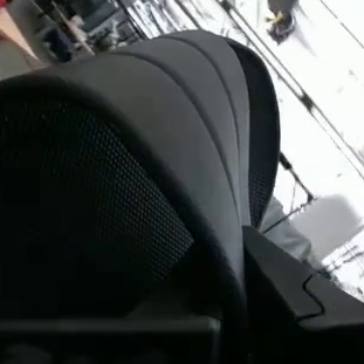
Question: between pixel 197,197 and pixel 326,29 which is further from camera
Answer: pixel 326,29

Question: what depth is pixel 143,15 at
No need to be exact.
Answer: ~4.5 metres

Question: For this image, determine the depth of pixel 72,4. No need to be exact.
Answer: ~4.3 metres

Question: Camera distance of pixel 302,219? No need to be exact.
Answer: ~4.3 metres

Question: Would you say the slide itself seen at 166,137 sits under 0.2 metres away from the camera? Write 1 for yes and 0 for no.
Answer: 1

